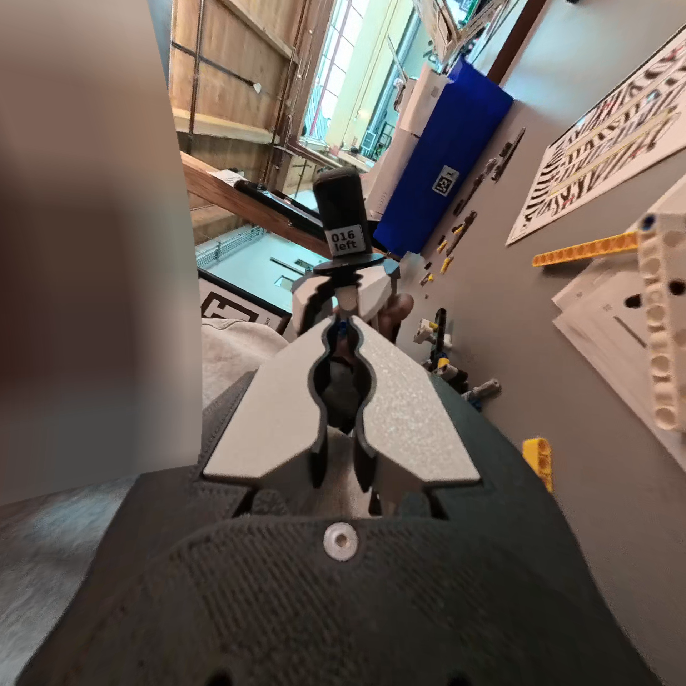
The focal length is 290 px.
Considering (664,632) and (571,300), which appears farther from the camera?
(571,300)

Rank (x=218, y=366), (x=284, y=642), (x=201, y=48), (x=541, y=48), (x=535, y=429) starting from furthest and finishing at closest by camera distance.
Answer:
(x=201, y=48), (x=541, y=48), (x=218, y=366), (x=535, y=429), (x=284, y=642)

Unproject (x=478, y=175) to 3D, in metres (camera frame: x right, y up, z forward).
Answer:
(0.206, 0.254, 0.436)

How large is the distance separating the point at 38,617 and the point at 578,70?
22.04 inches

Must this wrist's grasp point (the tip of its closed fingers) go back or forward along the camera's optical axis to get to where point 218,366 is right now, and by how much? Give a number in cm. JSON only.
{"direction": "forward", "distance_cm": 16.1}

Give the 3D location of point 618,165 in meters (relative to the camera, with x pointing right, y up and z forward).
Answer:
(0.162, 0.104, 0.169)

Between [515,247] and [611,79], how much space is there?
0.133 meters

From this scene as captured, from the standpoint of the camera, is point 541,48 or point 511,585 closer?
point 511,585

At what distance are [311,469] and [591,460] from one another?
114mm

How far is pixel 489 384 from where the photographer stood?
0.183 m

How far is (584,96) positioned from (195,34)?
14.910 ft

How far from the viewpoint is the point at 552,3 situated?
1.523ft

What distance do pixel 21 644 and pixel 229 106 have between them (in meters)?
5.504

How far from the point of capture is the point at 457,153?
47.5 centimetres

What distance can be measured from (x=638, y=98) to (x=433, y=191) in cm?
35.6

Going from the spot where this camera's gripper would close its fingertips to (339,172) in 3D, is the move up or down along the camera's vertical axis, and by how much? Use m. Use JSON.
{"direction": "up", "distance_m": 0.140}

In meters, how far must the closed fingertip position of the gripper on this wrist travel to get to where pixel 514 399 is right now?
0.110

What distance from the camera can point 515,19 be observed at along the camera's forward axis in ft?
1.875

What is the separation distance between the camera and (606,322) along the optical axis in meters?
0.130

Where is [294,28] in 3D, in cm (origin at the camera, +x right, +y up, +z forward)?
(-77.8, 502.1, 459.4)

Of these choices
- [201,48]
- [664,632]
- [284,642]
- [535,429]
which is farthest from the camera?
[201,48]

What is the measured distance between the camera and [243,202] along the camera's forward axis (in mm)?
1917

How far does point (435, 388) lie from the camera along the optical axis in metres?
0.089

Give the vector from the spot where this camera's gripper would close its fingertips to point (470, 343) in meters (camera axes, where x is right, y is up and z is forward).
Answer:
(0.106, -0.015, 0.086)

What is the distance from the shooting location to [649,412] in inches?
3.96

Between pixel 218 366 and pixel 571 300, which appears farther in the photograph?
pixel 218 366

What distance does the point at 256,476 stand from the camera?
64mm
